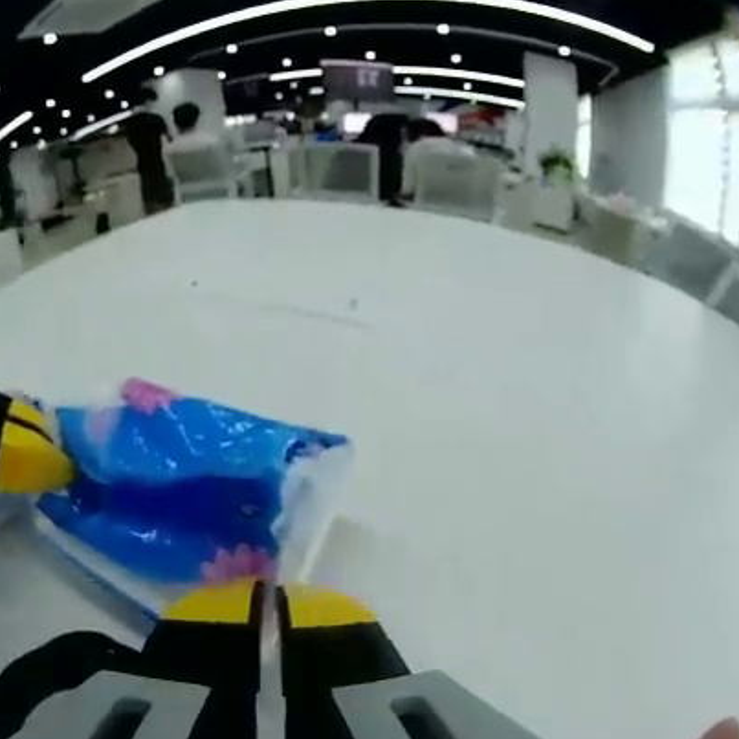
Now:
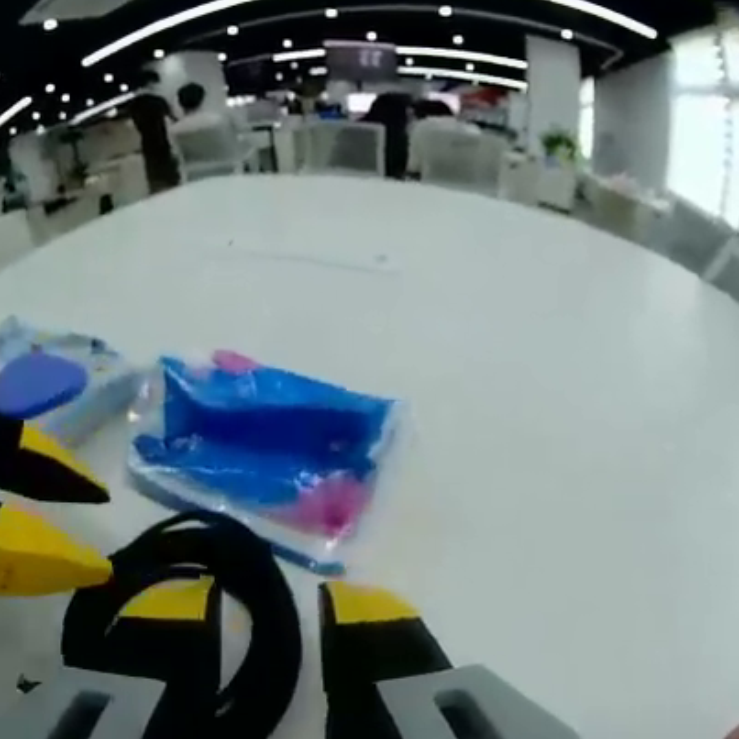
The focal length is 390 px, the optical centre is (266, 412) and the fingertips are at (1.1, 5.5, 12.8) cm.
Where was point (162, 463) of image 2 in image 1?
[66, 526]
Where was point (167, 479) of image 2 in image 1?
[71, 545]
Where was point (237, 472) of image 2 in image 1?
[144, 535]
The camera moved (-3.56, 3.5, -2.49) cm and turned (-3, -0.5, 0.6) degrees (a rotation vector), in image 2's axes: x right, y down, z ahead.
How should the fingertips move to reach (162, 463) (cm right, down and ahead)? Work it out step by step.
Match in image 1: (66, 526)
Lens distortion: too large to triangulate
Estimated depth ≈ 19.8 cm
Right of the camera ≈ -5.5 cm
Down from the camera ≈ 2.7 cm
From the fingertips = (right, down, depth) − fingertips = (-5.5, 2.7, 19.8) − (1.1, 5.5, 12.8) = (-6.6, -2.8, 7.0) cm
Between the fingers? no
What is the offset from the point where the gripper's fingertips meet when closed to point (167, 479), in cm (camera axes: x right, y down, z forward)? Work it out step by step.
Match in image 1: (71, 545)
Lens distortion: too large to triangulate
Estimated depth ≈ 19.4 cm
Right of the camera ≈ -5.1 cm
Down from the camera ≈ 3.5 cm
From the fingertips = (right, down, depth) − fingertips = (-5.1, 3.5, 19.4) − (1.1, 5.5, 12.8) = (-6.2, -2.0, 6.6) cm
Between the fingers? no
